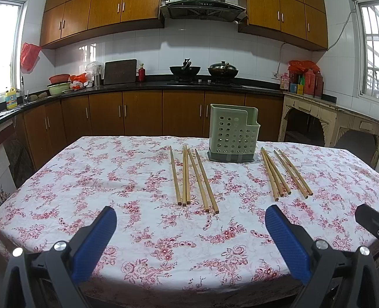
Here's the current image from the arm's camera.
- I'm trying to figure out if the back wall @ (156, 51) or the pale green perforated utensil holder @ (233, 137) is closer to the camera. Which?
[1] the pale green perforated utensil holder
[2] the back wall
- [1] the pale green perforated utensil holder
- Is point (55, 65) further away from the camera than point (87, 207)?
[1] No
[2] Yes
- [2] Yes
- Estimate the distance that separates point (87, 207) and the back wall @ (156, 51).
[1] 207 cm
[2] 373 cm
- [1] 207 cm
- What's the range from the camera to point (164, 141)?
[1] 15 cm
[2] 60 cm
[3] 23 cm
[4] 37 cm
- [2] 60 cm
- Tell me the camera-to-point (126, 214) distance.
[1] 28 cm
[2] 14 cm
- [1] 28 cm
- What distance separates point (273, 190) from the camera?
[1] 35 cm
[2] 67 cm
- [1] 35 cm
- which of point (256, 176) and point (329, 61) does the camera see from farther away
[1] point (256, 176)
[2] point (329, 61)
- [2] point (329, 61)
